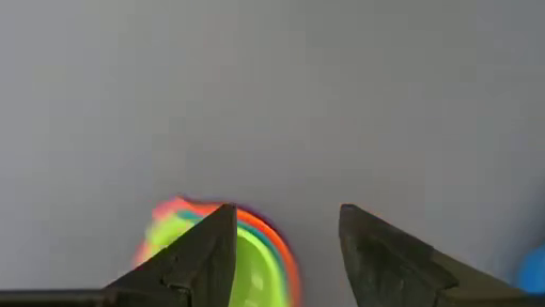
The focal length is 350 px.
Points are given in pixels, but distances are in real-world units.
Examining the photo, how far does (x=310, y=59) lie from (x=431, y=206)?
0.408 ft

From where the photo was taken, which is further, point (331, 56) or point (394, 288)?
point (331, 56)

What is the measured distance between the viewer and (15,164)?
208mm

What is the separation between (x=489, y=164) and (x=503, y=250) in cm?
5.6

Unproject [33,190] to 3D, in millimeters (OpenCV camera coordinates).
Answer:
(-149, 23, 207)

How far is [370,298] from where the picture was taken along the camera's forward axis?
83 mm

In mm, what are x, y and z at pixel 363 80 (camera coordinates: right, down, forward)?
(61, -49, 234)

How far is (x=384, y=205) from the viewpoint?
0.223 metres

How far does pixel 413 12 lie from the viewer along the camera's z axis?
246 mm

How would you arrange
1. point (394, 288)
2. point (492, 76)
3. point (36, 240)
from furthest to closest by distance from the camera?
point (492, 76)
point (36, 240)
point (394, 288)

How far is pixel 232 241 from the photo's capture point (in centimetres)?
9.0

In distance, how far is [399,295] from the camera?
0.230ft

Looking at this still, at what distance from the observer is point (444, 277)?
0.063 m

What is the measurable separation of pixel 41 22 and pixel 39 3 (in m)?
0.014

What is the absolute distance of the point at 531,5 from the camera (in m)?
0.254

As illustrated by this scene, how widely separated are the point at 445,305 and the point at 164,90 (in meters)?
0.204

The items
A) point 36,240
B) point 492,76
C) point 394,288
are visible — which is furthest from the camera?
point 492,76

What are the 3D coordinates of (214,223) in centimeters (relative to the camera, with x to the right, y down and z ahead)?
(-1.5, 1.8, 8.9)

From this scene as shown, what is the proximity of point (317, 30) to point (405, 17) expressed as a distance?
0.207ft

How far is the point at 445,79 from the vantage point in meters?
0.239

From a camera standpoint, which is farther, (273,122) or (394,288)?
(273,122)

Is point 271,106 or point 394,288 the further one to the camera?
point 271,106

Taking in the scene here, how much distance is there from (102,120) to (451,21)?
0.246 metres
